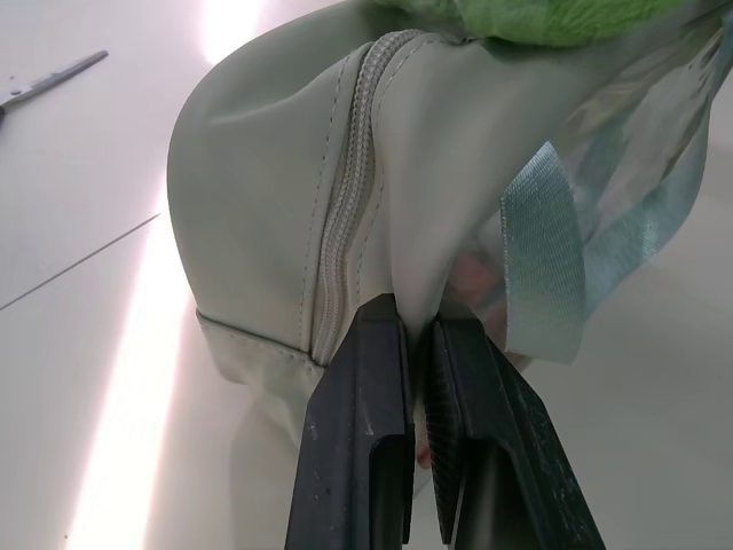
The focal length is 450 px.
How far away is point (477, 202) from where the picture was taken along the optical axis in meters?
0.080

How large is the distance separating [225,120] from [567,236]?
3.29 inches

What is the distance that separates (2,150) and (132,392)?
23.8cm

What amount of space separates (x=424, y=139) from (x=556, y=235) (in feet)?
0.130

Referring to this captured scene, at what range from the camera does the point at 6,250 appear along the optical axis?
0.877ft

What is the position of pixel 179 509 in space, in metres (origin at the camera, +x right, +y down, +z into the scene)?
(-0.077, 0.095, 0.183)

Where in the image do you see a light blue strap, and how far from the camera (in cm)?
[538,264], 10.4 cm

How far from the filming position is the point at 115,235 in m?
0.278

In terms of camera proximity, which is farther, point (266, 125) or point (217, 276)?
point (217, 276)

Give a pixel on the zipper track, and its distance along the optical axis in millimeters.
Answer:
(351,194), 98 millimeters

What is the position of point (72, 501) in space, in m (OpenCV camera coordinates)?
(-0.121, 0.093, 0.183)

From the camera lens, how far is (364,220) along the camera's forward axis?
0.328 ft

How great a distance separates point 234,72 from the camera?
0.355 ft

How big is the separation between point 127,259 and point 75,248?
1.41 inches

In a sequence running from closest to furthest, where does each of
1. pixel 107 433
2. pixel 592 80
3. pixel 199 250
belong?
pixel 592 80 < pixel 199 250 < pixel 107 433

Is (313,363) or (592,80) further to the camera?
(313,363)

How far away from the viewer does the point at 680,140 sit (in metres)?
0.173

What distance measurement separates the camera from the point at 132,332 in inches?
9.26

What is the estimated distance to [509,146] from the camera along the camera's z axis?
8.0 cm
